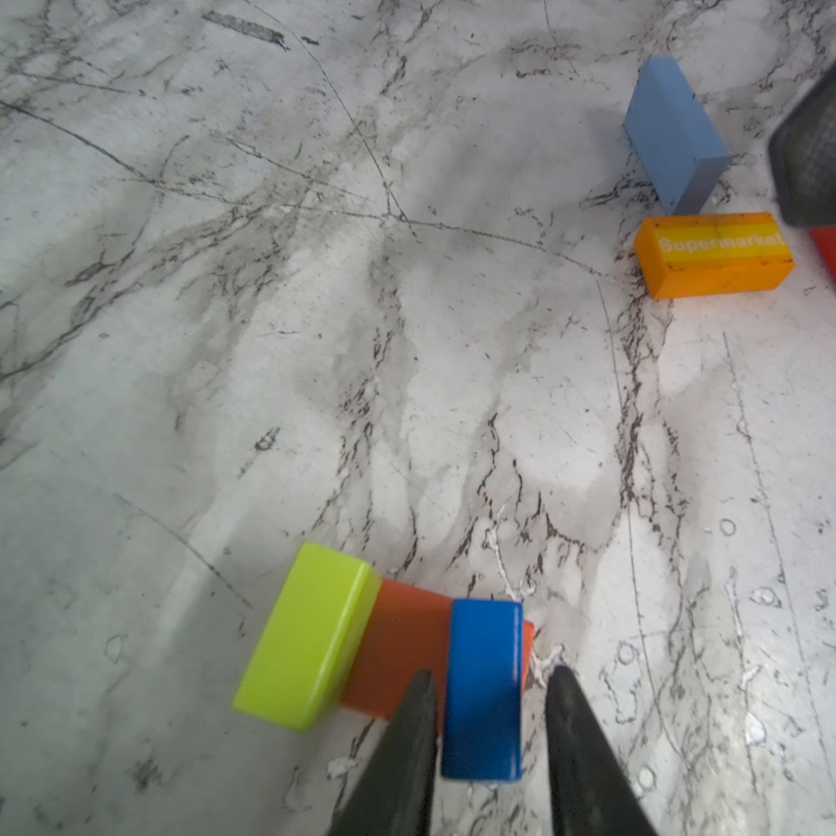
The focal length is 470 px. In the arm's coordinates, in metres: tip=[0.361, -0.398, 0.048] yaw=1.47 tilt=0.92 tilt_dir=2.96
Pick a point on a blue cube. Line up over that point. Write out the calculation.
Blue cube: pixel (480, 738)
Going straight down, the gripper lands at: (485, 699)
Gap right in the picture ≈ -0.001 m
Gap up in the picture ≈ -0.005 m
Picture right, in the arm's axes = (cos(yaw), sin(yaw)) = (cos(1.47), sin(1.47)) = (0.101, 0.995)
Picture up, in the arm's axes = (-sin(yaw), cos(yaw)) = (-0.995, 0.101)
Move = gap right · picture right + gap up · picture up = -0.001 · (0.101, 0.995) + (-0.005) · (-0.995, 0.101) = (0.005, -0.002) m
New position = tip + move = (0.361, -0.398) + (0.005, -0.002) = (0.366, -0.400) m
Length of the move = √(0.005² + (-0.002)²) = 0.005 m
Already lined up (within 0.02 m)? 0.005 < 0.02, so yes
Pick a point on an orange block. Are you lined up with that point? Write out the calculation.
Orange block: pixel (699, 253)
Going straight down, the gripper lands at: (485, 699)
Gap right in the picture ≈ 0.087 m
Gap up in the picture ≈ 0.141 m
Picture right, in the arm's axes = (cos(yaw), sin(yaw)) = (cos(1.47), sin(1.47)) = (0.101, 0.995)
Picture up, in the arm's axes = (-sin(yaw), cos(yaw)) = (-0.995, 0.101)
Move = gap right · picture right + gap up · picture up = 0.087 · (0.101, 0.995) + 0.141 · (-0.995, 0.101) = (-0.132, 0.101) m
New position = tip + move = (0.361, -0.398) + (-0.132, 0.101) = (0.229, -0.297) m
Length of the move = √((-0.132)² + 0.101²) = 0.166 m
Lined up (within 0.02 m)? 0.166 ≥ 0.02, so no
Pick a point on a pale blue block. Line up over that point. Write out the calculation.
Pale blue block: pixel (680, 146)
Going straight down, the gripper lands at: (485, 699)
Gap right in the picture ≈ 0.084 m
Gap up in the picture ≈ 0.187 m
Picture right, in the arm's axes = (cos(yaw), sin(yaw)) = (cos(1.47), sin(1.47)) = (0.101, 0.995)
Picture up, in the arm's axes = (-sin(yaw), cos(yaw)) = (-0.995, 0.101)
Move = gap right · picture right + gap up · picture up = 0.084 · (0.101, 0.995) + 0.187 · (-0.995, 0.101) = (-0.178, 0.102) m
New position = tip + move = (0.361, -0.398) + (-0.178, 0.102) = (0.183, -0.296) m
Length of the move = √((-0.178)² + 0.102²) = 0.205 m
Already lined up (within 0.02 m)? 0.205 ≥ 0.02, so no
